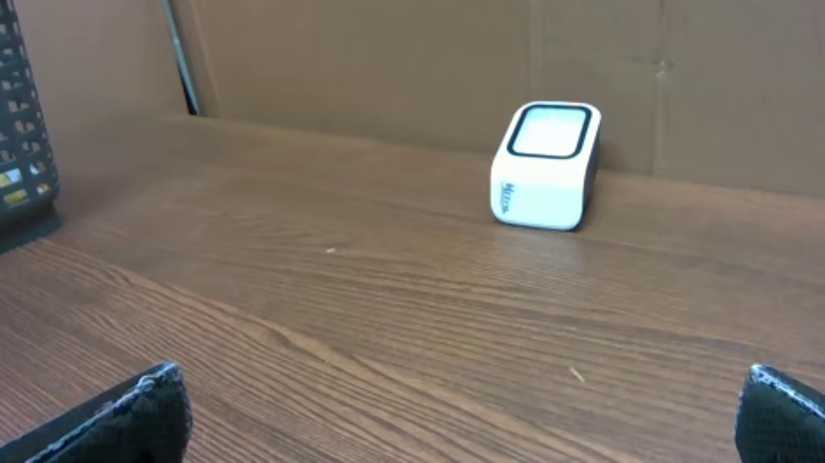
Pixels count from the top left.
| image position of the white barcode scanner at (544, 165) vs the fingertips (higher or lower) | Higher. |
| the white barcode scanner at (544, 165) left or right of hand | Right. |
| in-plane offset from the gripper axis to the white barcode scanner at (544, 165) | 2.9 inches right, then 5.0 inches down. |
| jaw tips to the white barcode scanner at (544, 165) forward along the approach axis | 16.3 inches. |
